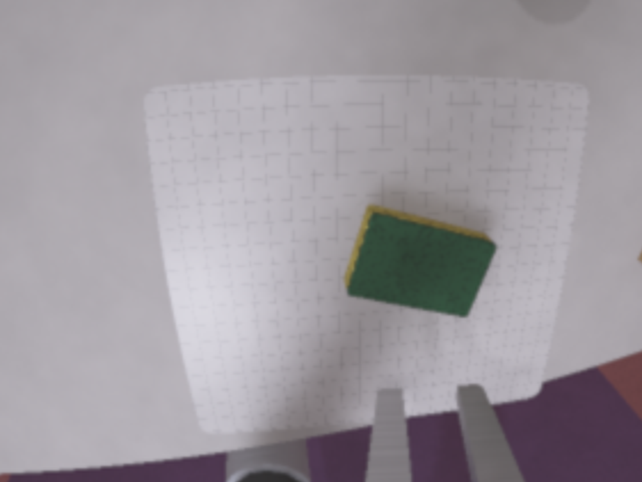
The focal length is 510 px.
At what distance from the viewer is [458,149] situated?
38.3 centimetres

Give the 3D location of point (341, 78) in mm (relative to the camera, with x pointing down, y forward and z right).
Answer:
(-116, 356, 13)

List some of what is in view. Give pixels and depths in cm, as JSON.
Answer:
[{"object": "sponge", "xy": [416, 261], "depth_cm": 38.8}]

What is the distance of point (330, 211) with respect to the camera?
15.53 inches

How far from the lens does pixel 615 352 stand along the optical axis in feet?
1.585

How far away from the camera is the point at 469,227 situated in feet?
1.344

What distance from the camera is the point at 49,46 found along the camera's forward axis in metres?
0.326

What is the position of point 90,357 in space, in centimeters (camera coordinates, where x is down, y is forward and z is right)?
(10.3, 42.8, -21.1)

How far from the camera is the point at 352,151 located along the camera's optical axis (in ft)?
1.240

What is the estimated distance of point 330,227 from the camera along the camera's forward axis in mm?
400

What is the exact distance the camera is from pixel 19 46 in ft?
1.059
